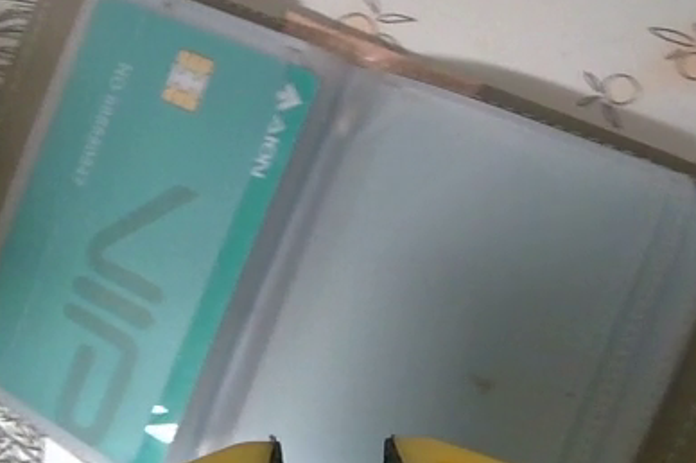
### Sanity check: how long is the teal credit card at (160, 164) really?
0.086 m

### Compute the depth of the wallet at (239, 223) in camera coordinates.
0.134 m

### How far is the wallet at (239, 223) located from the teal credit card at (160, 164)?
0.021 m

